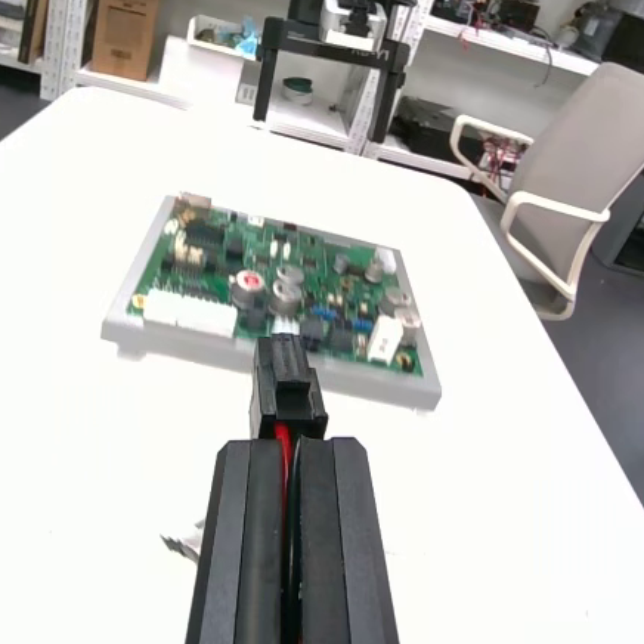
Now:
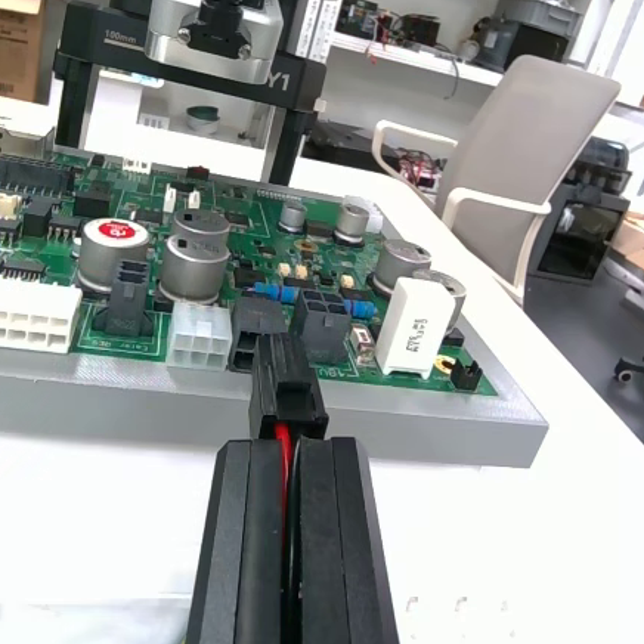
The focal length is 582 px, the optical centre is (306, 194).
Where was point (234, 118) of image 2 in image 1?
[326, 91]
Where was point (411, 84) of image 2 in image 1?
[503, 68]
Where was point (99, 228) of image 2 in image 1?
[243, 279]
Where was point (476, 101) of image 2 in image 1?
[568, 88]
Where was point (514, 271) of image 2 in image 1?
[568, 270]
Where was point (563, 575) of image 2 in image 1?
[501, 496]
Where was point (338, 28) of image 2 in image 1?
[434, 12]
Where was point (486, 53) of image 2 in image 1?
[585, 41]
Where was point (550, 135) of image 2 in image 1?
[618, 145]
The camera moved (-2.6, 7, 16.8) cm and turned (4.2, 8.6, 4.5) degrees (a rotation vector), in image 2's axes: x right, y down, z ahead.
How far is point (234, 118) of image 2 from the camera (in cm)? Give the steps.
Same point in image 1: (326, 91)
Lens distortion: small
Corrected for the turn = (326, 91) rotated by (-4.2, -8.6, -4.5) degrees = (232, 136)
Parallax in y = 136 - 118 = 18 px
Pixels from centre = 136 - 194 = -58 px
Depth = (focal length * move down - pixels from centre * move ahead) / parallax = (582 * 7 - (-58) * 16.8) / 18 = (4074 - (-974.4)) / 18 = 5048.4 / 18 = 280.5 cm
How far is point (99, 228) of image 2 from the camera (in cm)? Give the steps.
Same point in image 1: (243, 279)
Lens distortion: small
Corrected for the turn = (243, 279) rotated by (-4.2, -8.6, -4.5) degrees = (160, 335)
Parallax in y = 335 - 228 = 107 px
Pixels from centre = 335 - 194 = 141 px
Depth = (focal length * move down - pixels from centre * move ahead) / parallax = (582 * 7 - 141 * 16.8) / 107 = (4074 - 2368.8) / 107 = 1705.2 / 107 = 15.9 cm
